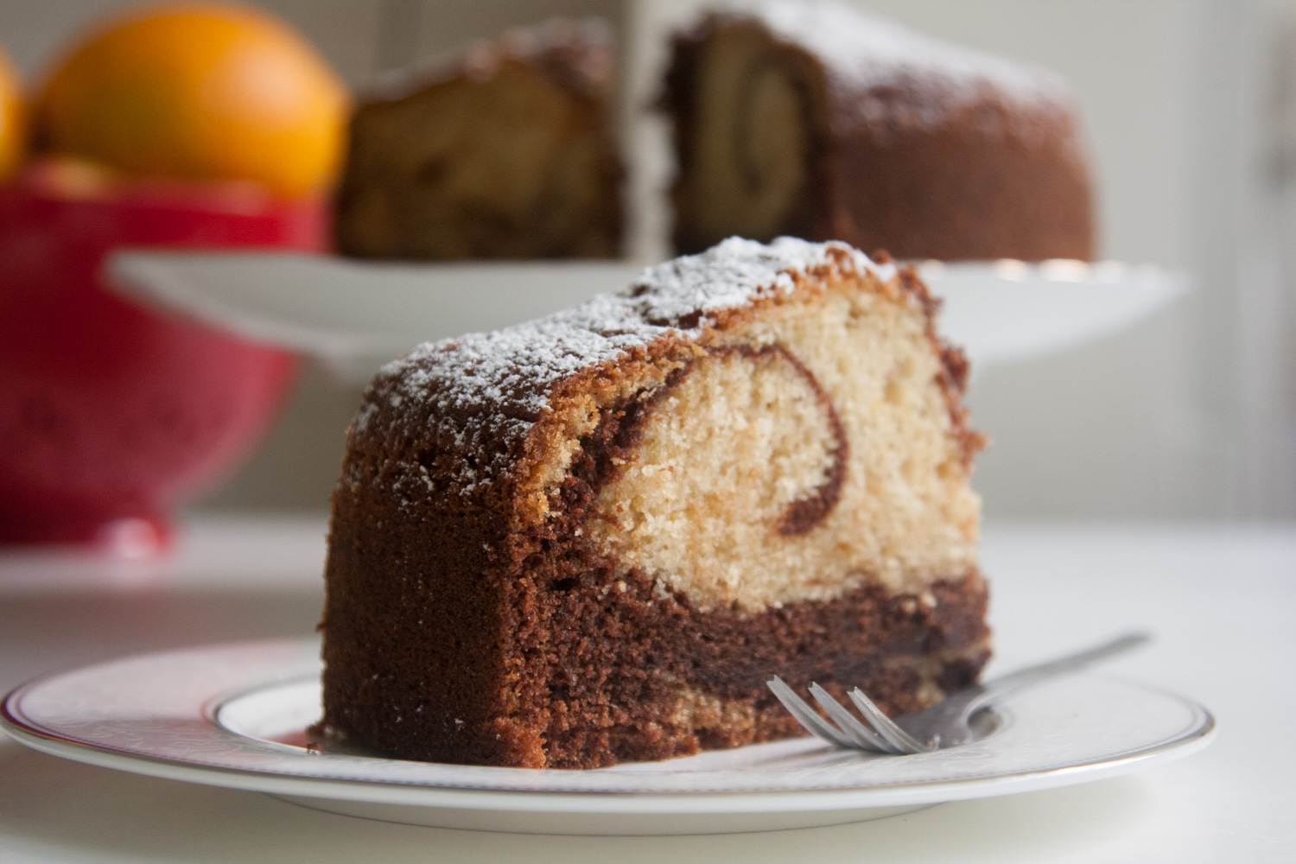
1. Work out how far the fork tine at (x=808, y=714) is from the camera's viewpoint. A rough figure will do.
0.35 m
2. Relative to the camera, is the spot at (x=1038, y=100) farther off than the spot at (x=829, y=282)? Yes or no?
yes
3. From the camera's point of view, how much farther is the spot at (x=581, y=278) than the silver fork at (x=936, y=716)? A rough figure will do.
0.07 m
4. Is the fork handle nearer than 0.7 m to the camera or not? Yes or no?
yes
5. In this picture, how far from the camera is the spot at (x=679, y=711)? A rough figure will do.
0.37 m
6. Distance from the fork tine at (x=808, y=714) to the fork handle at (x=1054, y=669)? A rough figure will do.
0.07 m
